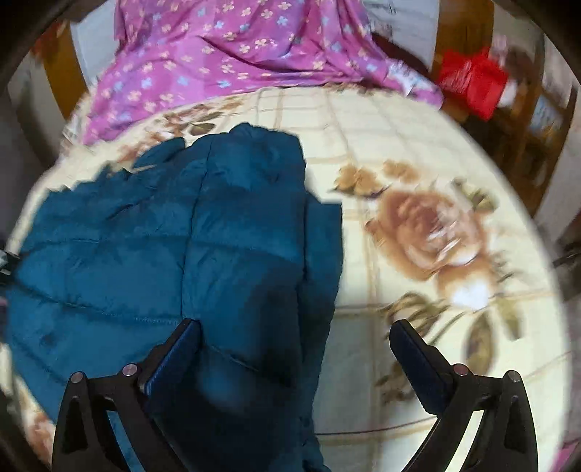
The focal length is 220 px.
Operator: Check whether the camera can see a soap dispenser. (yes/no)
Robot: no
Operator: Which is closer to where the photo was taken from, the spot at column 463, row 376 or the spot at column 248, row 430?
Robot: the spot at column 463, row 376
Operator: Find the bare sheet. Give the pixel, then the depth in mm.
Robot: column 363, row 363, 148 millimeters
